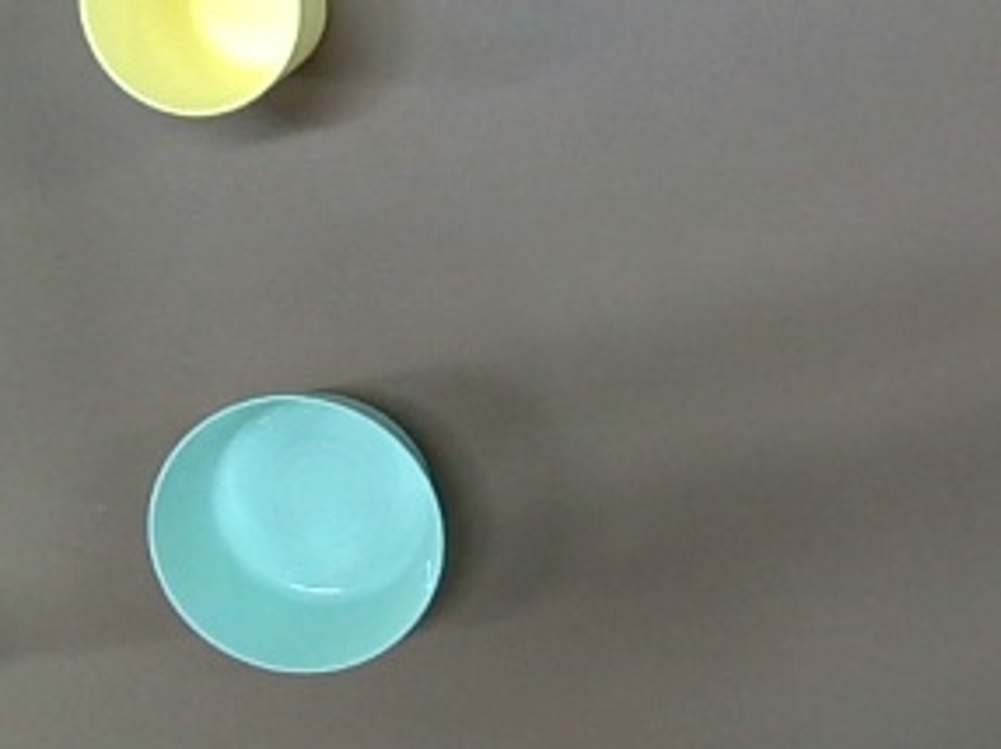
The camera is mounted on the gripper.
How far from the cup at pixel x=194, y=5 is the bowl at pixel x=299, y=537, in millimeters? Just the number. 230
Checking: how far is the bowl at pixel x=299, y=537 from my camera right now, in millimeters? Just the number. 593
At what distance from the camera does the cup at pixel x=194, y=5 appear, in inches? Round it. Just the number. 21
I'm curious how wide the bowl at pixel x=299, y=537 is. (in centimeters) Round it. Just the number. 12
